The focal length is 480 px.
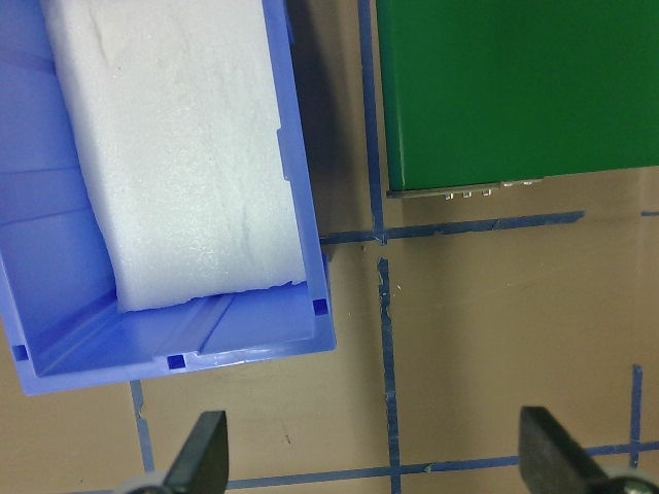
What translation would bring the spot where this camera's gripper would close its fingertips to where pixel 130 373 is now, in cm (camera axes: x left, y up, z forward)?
(13.9, -2.1, 13.9)

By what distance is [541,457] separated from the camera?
5.10 inches

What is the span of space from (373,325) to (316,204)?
0.407ft

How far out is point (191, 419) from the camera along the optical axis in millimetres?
457

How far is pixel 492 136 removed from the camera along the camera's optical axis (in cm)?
34.1

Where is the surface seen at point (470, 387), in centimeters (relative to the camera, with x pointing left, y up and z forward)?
(-13.1, -13.3, 45.6)

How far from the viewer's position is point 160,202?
0.39 meters

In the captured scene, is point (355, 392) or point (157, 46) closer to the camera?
point (157, 46)

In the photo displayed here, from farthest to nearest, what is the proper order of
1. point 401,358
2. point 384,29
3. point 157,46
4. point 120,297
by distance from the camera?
point 401,358 → point 120,297 → point 157,46 → point 384,29

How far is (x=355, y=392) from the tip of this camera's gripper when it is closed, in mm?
305

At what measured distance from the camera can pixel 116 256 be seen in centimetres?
39.0

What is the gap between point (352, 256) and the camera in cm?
42.9

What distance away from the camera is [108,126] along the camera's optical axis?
37.4 cm

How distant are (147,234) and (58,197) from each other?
6.9 centimetres

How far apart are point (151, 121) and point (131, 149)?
0.03 metres

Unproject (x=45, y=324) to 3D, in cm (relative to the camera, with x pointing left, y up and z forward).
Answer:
(18.9, -5.0, 31.4)

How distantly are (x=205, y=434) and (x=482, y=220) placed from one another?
349mm

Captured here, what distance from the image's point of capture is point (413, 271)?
17.04 inches

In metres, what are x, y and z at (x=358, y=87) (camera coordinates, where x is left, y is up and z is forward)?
(-0.022, 0.135, 0.401)

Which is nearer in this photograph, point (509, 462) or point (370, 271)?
point (370, 271)

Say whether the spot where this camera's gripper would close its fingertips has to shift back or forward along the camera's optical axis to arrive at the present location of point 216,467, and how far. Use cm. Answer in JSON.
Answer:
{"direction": "back", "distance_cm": 2.7}

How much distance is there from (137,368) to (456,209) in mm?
285

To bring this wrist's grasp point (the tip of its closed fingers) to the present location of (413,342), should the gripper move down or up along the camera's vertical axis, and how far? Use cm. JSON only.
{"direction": "down", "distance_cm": 3.0}

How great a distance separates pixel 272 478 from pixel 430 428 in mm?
163

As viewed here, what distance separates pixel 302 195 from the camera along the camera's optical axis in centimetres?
28.0

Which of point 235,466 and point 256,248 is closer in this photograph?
point 256,248

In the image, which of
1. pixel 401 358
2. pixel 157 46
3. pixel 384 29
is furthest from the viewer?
pixel 401 358
